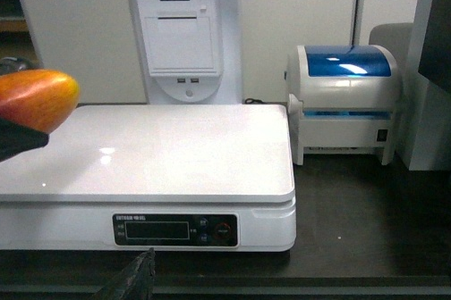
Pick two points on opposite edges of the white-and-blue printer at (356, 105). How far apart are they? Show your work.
Physical size ≈ 16.7 cm
Edge pixels: (288, 105), (396, 105)
Apparent size = 396 − 288 = 108 px
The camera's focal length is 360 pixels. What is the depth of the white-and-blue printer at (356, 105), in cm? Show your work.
Distance from the camera = focal length × physical size / apparent size = 360 × 16.7 / 108 = 55.7 cm
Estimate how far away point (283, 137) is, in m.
0.499
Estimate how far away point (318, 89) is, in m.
0.551
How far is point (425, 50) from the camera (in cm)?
50.4
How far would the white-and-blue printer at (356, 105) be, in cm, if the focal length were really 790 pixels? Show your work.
Distance from the camera = focal length × physical size / apparent size = 790 × 16.7 / 108 = 122.2 cm
